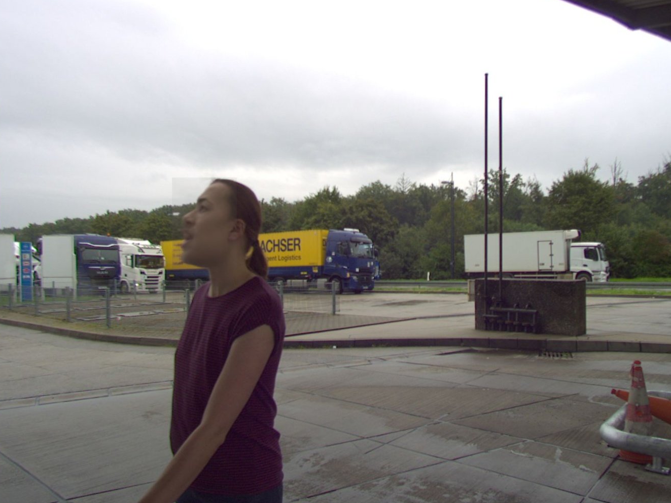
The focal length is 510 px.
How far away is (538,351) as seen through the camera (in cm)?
885

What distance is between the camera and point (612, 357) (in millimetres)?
7935

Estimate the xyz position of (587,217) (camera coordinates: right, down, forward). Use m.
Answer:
(20.76, -2.70, 40.36)

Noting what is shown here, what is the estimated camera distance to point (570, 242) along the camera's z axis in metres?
35.7

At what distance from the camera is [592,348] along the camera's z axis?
28.0 ft

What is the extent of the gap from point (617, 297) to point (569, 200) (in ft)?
67.9

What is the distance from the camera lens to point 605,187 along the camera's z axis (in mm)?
42524

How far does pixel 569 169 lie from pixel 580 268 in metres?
14.1

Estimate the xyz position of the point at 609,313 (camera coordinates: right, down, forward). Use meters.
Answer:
(8.95, 1.95, 15.85)

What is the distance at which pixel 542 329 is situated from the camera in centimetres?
955

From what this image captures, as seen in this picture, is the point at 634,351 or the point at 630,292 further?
the point at 630,292

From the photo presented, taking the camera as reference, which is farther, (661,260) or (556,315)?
(661,260)

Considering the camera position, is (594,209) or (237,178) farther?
(594,209)

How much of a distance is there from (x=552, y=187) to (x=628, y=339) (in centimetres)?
3892

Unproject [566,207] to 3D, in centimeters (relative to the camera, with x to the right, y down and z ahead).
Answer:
(1978, -373, 4213)

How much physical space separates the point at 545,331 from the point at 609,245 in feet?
110

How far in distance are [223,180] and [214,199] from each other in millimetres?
80

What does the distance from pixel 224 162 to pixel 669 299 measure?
25.1m

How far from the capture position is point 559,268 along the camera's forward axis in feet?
113

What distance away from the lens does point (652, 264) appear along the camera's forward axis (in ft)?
128

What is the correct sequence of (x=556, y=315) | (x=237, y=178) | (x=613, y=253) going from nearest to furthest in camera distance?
(x=237, y=178), (x=556, y=315), (x=613, y=253)

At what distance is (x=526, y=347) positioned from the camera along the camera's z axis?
899cm

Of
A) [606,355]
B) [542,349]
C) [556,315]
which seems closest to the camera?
[606,355]
